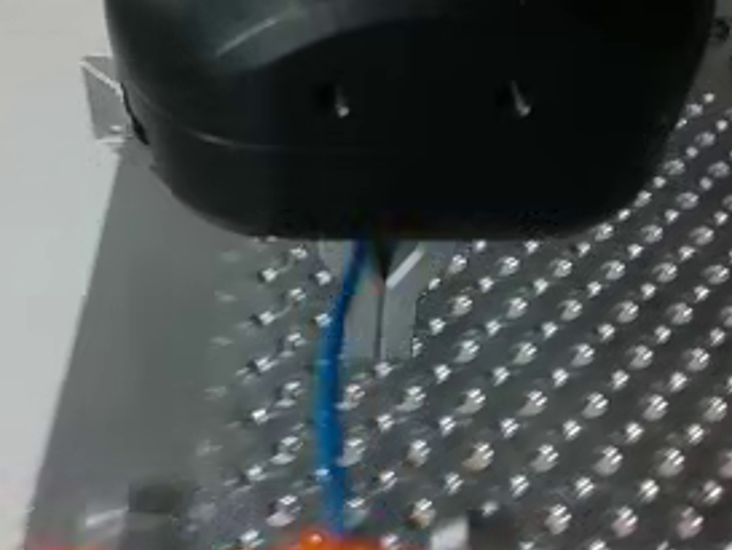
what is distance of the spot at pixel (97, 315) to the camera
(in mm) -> 275 millimetres.
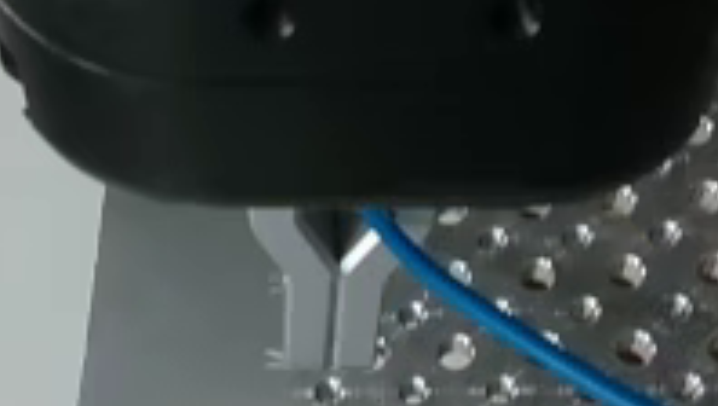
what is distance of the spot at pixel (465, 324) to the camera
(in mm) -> 266 millimetres.
